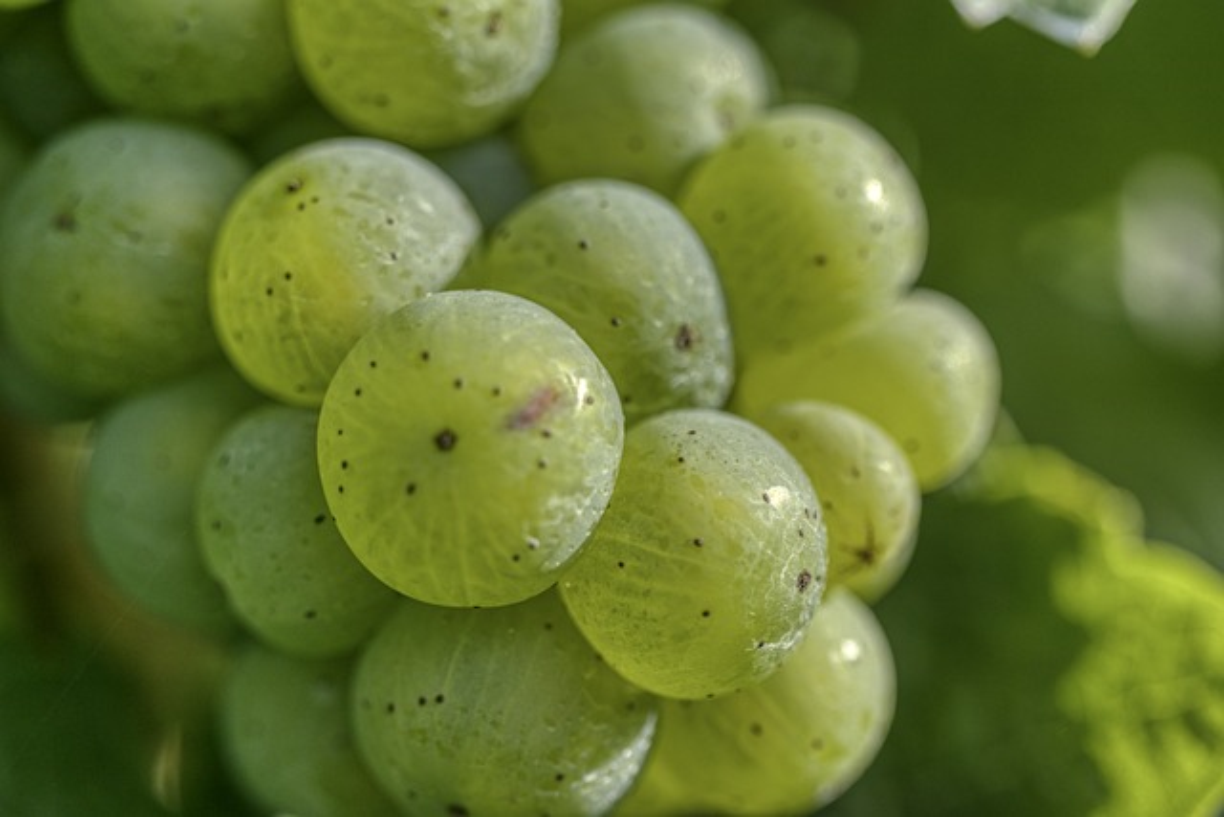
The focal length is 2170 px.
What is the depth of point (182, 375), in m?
0.123
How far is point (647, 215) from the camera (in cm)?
11.4
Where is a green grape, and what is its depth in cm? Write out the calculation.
Location: (469, 448)
Edges: (431, 601), (507, 295)
Span in pixels = sqrt((507 - 431)^2 + (601 - 295)^2) = 315 px
Physical span: about 1.4 cm
Depth = focal length * physical span / span in pixels = 2170 * 1.4 / 315 = 9.6 cm
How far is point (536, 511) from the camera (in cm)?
9.9
